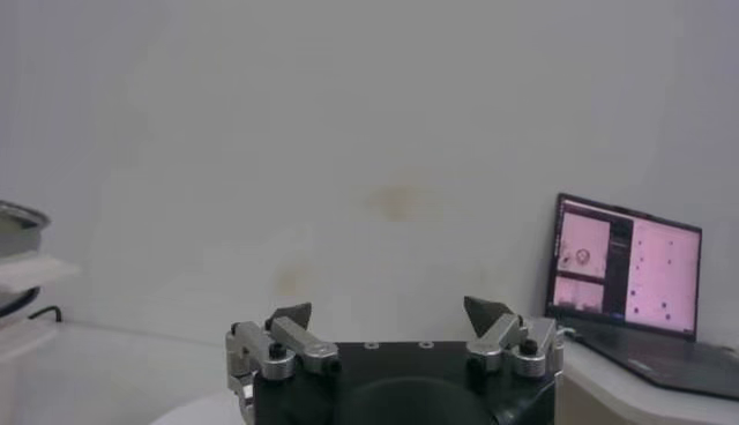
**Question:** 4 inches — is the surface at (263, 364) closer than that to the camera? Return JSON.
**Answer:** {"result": false}

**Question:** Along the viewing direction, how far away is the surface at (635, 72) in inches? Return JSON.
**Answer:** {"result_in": 31.2}

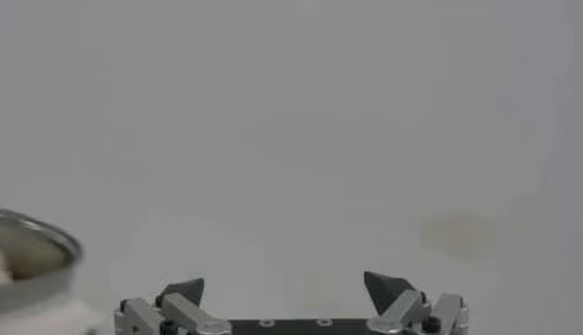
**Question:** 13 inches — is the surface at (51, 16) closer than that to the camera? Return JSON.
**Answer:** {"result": false}

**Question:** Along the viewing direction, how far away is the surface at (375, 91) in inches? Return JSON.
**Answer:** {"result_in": 23.9}

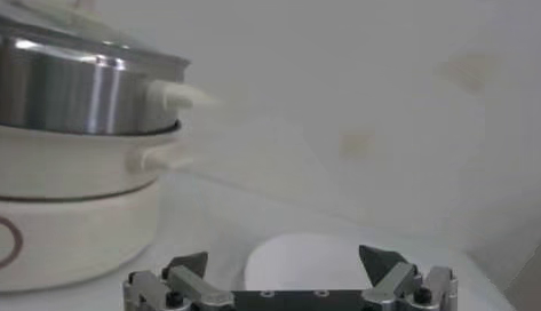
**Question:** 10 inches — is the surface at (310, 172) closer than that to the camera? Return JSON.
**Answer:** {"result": false}

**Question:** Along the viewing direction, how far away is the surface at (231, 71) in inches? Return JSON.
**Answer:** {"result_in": 27.7}

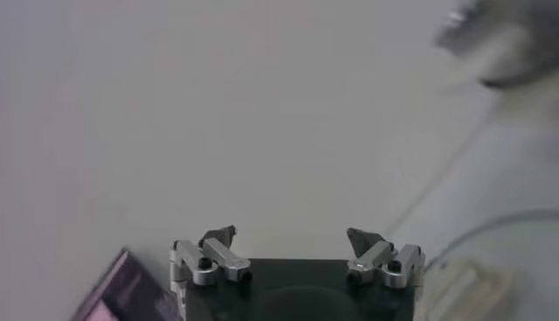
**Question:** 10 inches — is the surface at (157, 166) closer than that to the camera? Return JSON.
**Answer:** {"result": false}

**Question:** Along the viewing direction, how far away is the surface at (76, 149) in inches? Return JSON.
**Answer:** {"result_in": 28.2}

